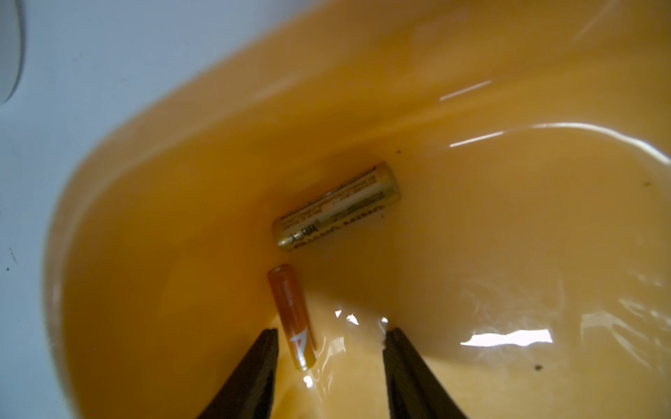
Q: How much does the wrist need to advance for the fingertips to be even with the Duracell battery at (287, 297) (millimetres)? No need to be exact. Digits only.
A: 10
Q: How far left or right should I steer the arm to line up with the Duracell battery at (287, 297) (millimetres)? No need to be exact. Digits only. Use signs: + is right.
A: -19
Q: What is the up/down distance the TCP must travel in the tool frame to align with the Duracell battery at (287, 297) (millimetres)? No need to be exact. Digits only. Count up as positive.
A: +11
